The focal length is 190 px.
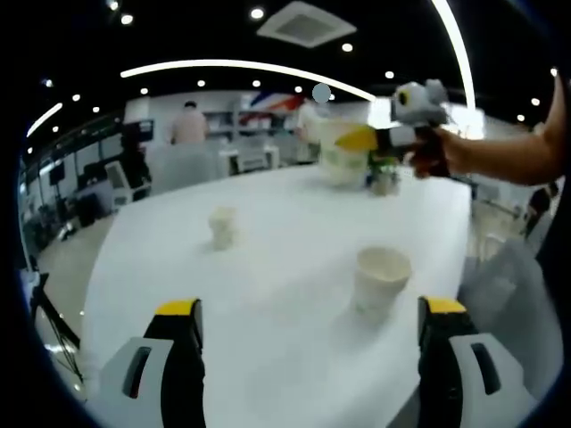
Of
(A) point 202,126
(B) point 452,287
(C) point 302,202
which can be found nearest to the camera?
(B) point 452,287

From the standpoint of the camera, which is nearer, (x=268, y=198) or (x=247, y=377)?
(x=247, y=377)

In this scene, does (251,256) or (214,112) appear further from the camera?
(214,112)

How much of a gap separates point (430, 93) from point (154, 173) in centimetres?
119.1

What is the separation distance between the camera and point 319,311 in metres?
0.267

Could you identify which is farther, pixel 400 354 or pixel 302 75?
pixel 302 75

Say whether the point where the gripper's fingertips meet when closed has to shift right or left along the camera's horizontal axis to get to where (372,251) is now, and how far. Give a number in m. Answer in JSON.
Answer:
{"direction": "right", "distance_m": 0.093}

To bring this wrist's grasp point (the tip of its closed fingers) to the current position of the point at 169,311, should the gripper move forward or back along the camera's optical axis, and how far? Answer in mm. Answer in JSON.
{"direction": "back", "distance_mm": 45}

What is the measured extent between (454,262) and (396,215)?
0.289 m

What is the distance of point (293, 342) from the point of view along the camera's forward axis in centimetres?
21.6

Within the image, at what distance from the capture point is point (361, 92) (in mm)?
4722

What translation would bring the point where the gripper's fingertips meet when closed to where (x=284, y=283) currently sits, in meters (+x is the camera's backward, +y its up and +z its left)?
(-0.201, -0.063, 0.032)

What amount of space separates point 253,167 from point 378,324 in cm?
298.3

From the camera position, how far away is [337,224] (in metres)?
0.540

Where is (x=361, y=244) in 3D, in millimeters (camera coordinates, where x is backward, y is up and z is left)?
(-443, -61, -140)

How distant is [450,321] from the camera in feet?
0.201

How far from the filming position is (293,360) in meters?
0.190

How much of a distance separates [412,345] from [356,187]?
2.609ft

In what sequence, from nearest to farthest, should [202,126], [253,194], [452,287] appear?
[452,287] < [253,194] < [202,126]

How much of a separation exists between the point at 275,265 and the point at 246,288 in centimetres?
8.1

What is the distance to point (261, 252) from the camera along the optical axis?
1.335 feet

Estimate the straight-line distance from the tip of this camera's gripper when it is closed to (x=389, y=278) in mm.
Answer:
120

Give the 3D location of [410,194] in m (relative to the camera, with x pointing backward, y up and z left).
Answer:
(-0.857, 0.125, -0.545)

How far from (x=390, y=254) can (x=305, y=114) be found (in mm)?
1630

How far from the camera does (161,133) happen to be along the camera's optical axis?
11.221 ft

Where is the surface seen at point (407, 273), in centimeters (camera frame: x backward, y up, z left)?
(-19.4, -6.3, -12.1)

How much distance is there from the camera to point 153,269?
1.036ft
